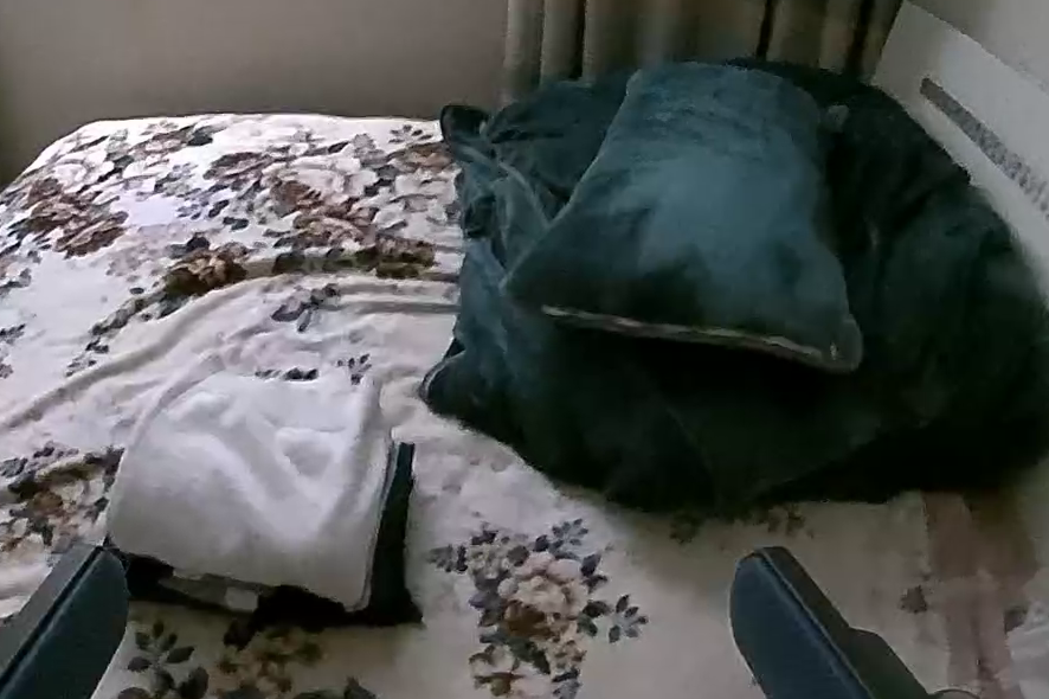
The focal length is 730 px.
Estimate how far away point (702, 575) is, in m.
0.755
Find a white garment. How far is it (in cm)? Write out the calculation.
Location: (251, 480)
Edges: (126, 448), (383, 500)
Size in pixels = √((383 - 126)² + (500 - 448)²) = 262 px
True size ≈ 26.3 cm
Distance from the camera = focal length · true size / size in pixels = 730 · 26.3 / 262 = 73.3 cm
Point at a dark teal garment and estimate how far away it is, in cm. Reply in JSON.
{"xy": [954, 395], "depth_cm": 72.9}
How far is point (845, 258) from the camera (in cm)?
84.2
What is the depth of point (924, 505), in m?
0.796
